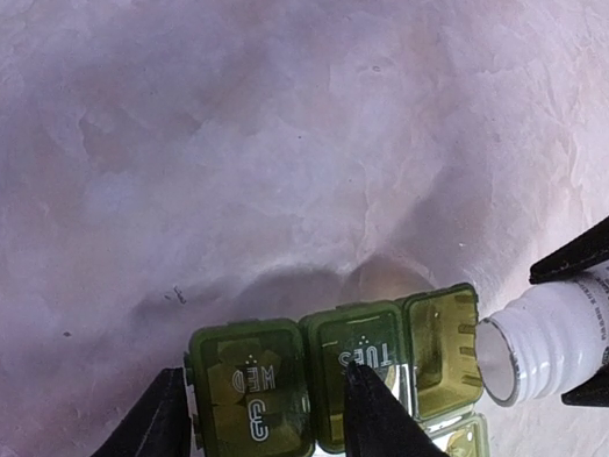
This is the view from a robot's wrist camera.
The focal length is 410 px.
Question: Determine the vertical component, in the gripper camera image, of the small white bottle at pixel column 563, row 331's offset from the gripper's pointing line. Report lengths in cm. Reply in plain English.
Answer: 2.0 cm up.

Question: Does the end effector need a leftward or rightward shift to align with the small white bottle at pixel column 563, row 331? Reply in plain English.
Answer: right

